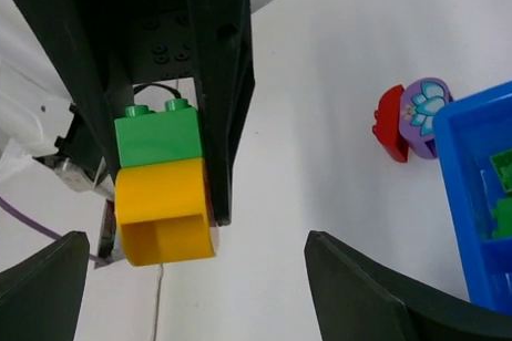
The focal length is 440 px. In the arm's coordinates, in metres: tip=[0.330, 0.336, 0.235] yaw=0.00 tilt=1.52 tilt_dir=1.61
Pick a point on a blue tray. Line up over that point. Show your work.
Blue tray: pixel (508, 270)
Going straight down, the gripper lands at: (217, 255)
Error right in the picture ≈ 0.078 m
Error up in the picture ≈ 0.050 m, ignoring height (the point only appears below the landing spot because of the viewpoint)
Picture right, in the arm's axes = (cos(yaw), sin(yaw)) = (cos(0.00), sin(0.00)) = (1.000, 0.000)
Picture up, in the arm's axes = (-sin(yaw), cos(yaw)) = (0.000, 1.000)
Move = error right × picture right + error up × picture up = 0.078 × (1.000, 0.000) + 0.050 × (0.000, 1.000) = (0.078, 0.050) m
Target = tip + move = (0.330, 0.336) + (0.078, 0.050) = (0.408, 0.386) m
Length of the move = √(0.078² + 0.050²) = 0.093 m
Lined up before the move (within 0.02 m)? 0.093 ≥ 0.02, so no
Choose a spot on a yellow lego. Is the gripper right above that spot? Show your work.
Yellow lego: pixel (163, 212)
Going straight down, the gripper lands at: (217, 255)
Error right in the picture ≈ -0.007 m
Error up in the picture ≈ 0.010 m
Picture right, in the arm's axes = (cos(yaw), sin(yaw)) = (cos(0.00), sin(0.00)) = (1.000, 0.000)
Picture up, in the arm's axes = (-sin(yaw), cos(yaw)) = (0.000, 1.000)
Move = error right × picture right + error up × picture up = -0.007 × (1.000, 0.000) + 0.010 × (0.000, 1.000) = (-0.007, 0.010) m
Target = tip + move = (0.330, 0.336) + (-0.007, 0.010) = (0.323, 0.346) m
Length of the move = √((-0.007)² + 0.010²) = 0.012 m
Lined up (within 0.02 m)? 0.012 < 0.02, so yes
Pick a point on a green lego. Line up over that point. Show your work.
Green lego: pixel (150, 137)
Going straight down, the gripper lands at: (217, 255)
Error right in the picture ≈ -0.009 m
Error up in the picture ≈ 0.042 m
Picture right, in the arm's axes = (cos(yaw), sin(yaw)) = (cos(0.00), sin(0.00)) = (1.000, 0.000)
Picture up, in the arm's axes = (-sin(yaw), cos(yaw)) = (0.000, 1.000)
Move = error right × picture right + error up × picture up = -0.009 × (1.000, 0.000) + 0.042 × (0.000, 1.000) = (-0.009, 0.042) m
Target = tip + move = (0.330, 0.336) + (-0.009, 0.042) = (0.321, 0.378) m
Length of the move = √((-0.009)² + 0.042²) = 0.043 m
Lined up before the move (within 0.02 m)? 0.043 ≥ 0.02, so no
